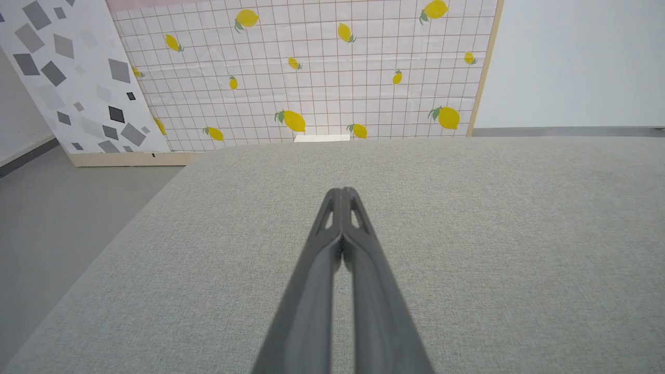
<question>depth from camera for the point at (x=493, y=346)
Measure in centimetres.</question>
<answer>approximately 19.0 cm</answer>
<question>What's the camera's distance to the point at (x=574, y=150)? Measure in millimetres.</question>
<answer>approximately 415 mm</answer>
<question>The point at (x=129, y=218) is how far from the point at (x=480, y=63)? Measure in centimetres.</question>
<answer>approximately 133.5 cm</answer>
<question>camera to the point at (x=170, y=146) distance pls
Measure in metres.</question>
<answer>approximately 1.091 m</answer>
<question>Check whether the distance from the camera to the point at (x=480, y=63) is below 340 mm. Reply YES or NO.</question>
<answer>NO</answer>
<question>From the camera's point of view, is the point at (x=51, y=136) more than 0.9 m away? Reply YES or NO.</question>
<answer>YES</answer>
